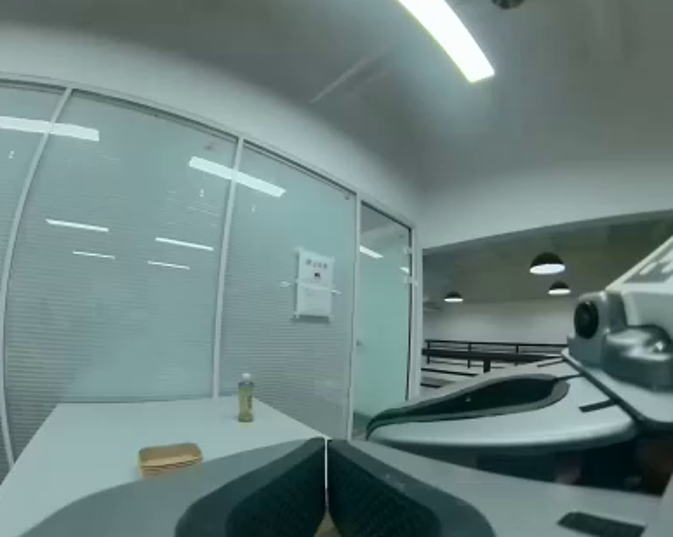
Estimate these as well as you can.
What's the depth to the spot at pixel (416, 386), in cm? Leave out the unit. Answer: 257
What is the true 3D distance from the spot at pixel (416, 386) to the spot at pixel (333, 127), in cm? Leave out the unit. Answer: 269
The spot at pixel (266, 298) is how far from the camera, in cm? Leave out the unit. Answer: 160
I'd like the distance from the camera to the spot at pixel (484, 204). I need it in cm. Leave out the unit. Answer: 254
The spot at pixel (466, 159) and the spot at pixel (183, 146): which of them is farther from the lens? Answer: spot at pixel (466, 159)
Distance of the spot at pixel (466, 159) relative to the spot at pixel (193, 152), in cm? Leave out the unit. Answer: 274
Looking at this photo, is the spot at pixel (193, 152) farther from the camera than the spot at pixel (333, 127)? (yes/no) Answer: No
